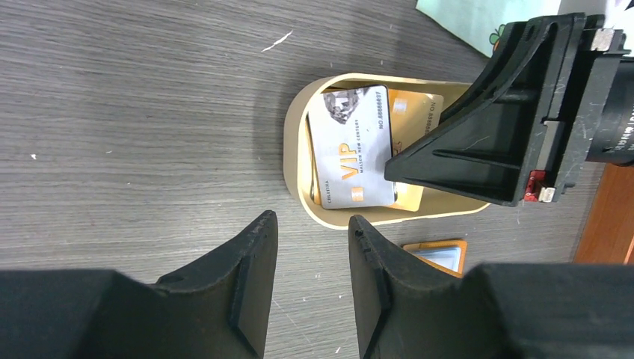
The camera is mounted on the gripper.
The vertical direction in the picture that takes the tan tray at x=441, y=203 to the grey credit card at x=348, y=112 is up.
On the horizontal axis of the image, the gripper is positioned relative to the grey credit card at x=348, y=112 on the left.
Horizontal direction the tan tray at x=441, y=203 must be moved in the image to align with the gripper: left.
